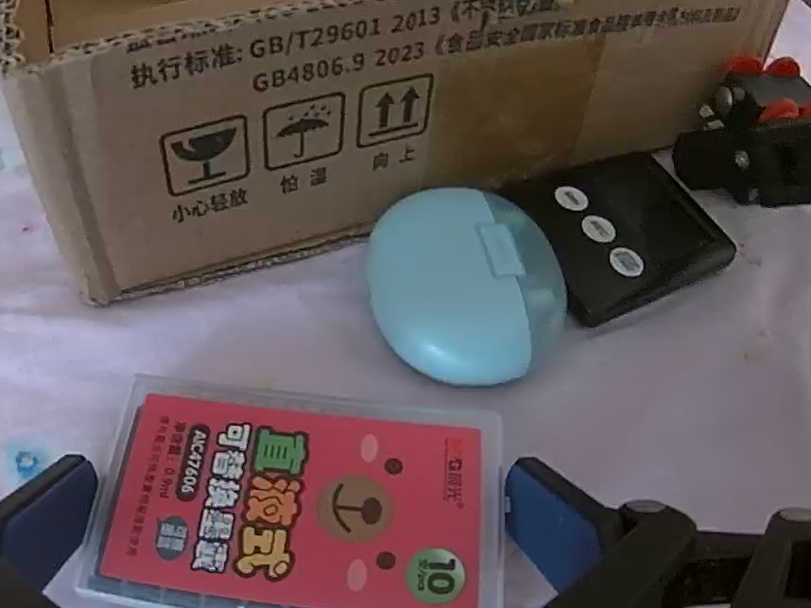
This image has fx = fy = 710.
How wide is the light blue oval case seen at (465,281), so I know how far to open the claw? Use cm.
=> 5.0 cm
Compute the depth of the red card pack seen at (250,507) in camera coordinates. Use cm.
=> 14.0 cm
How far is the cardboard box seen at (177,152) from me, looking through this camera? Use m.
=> 0.153 m
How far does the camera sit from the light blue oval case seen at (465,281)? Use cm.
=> 16.5 cm
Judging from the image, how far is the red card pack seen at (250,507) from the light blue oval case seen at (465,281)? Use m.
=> 0.073 m
